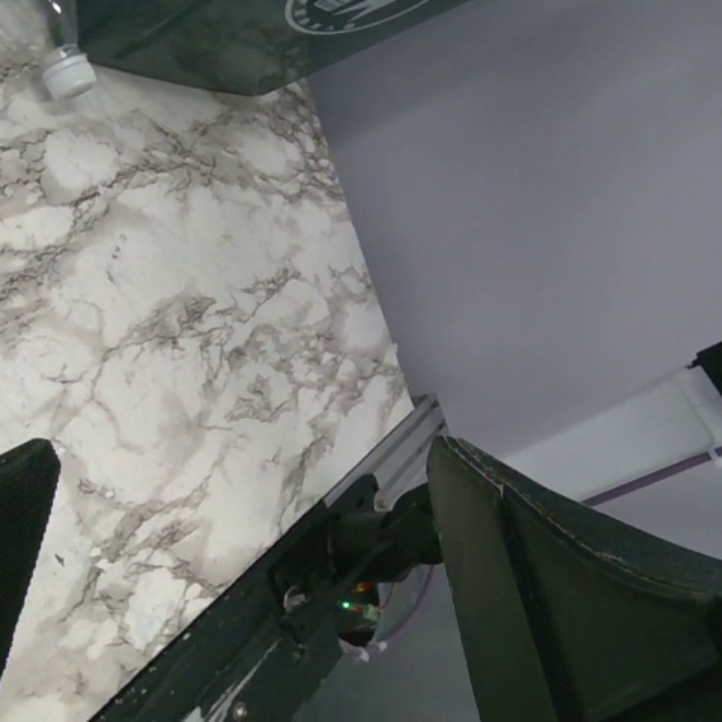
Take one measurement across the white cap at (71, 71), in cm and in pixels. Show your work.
Real span ~ 3.1 cm
Edges: (45, 85), (88, 63)
Apparent span = sqrt((88 - 45)**2 + (85 - 63)**2) = 48 px
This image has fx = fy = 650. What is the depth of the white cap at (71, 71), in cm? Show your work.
Distance = focal length * real span / apparent span = 650 * 3.1 / 48 = 42.0 cm
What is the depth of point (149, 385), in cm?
47.6
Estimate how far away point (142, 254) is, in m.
0.49
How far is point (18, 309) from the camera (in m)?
0.40
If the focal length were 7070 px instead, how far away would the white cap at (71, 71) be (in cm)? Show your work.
Distance = focal length * real span / apparent span = 7070 * 3.1 / 48 = 456.6 cm
